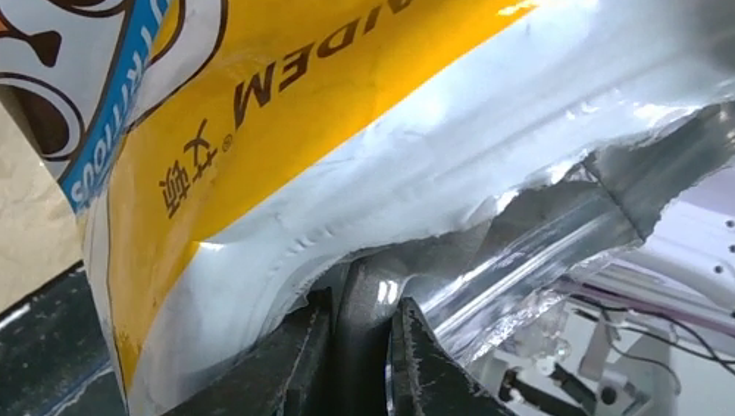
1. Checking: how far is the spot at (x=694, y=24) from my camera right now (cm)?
9.4 cm
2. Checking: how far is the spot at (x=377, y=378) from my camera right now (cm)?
11.8 cm
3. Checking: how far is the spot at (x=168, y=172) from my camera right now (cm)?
11.5 cm
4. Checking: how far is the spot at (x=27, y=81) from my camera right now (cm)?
14.2 cm
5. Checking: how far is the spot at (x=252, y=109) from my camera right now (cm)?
10.5 cm
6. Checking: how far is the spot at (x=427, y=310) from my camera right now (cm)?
13.9 cm
